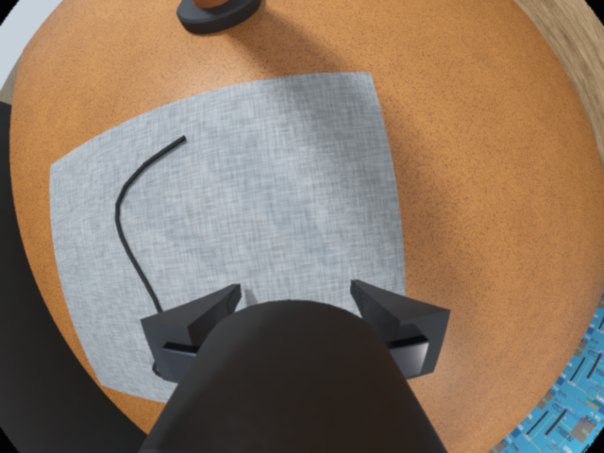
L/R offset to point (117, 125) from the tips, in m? I'd say 0.179 m left.
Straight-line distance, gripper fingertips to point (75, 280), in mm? Close to 257 mm.
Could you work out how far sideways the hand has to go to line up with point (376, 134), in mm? It comes to 64 mm right.
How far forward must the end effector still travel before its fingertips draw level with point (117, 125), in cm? 2.2 cm more.
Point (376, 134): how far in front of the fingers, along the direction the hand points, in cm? Estimated 2.1 cm.
